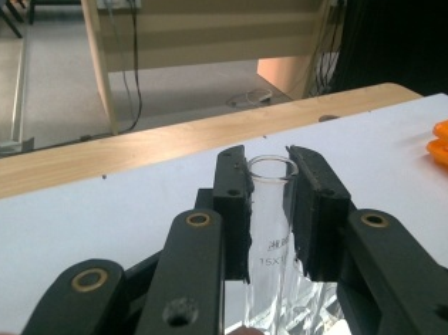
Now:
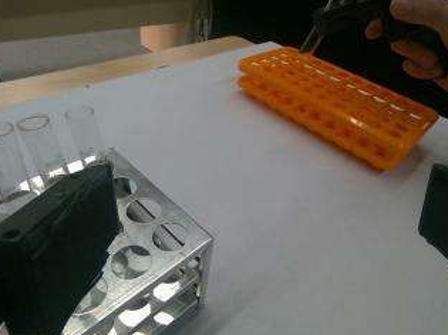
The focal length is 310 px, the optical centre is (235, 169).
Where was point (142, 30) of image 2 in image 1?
[262, 60]
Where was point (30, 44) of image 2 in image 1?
[163, 69]
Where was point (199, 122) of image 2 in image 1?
[391, 194]
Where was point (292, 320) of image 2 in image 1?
out of view
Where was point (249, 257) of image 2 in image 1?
out of view
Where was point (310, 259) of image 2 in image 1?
out of view
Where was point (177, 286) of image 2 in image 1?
out of view
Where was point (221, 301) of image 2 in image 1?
out of view
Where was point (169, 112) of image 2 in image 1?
[354, 177]
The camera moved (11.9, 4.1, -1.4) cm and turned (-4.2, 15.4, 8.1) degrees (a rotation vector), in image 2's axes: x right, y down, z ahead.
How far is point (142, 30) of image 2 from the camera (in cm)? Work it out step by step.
Match in image 1: (262, 60)
Lens distortion: small
Without the rotation = (262, 60) rotated by (4.2, -15.4, -8.1) degrees = (159, 34)
Disparity in x = 159 - 142 = 17 px
Pixels from centre = 159 - 235 = -76 px
Depth = (focal length × move right - pixels from centre × move ahead) / disparity = (310 × 11.9 - (-76) × (-1.4)) / 17 = (3689 - 106.4) / 17 = 3582.6 / 17 = 210.7 cm
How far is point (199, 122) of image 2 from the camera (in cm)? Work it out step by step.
Match in image 1: (391, 194)
Lens distortion: small
Without the rotation = (391, 194) rotated by (4.2, -15.4, -8.1) degrees = (297, 155)
Disparity in x = 297 - 199 = 98 px
Pixels from centre = 297 - 235 = 62 px
Depth = (focal length × move right - pixels from centre × move ahead) / disparity = (310 × 11.9 - 62 × (-1.4)) / 98 = (3689 - (-86.8)) / 98 = 3775.8 / 98 = 38.5 cm
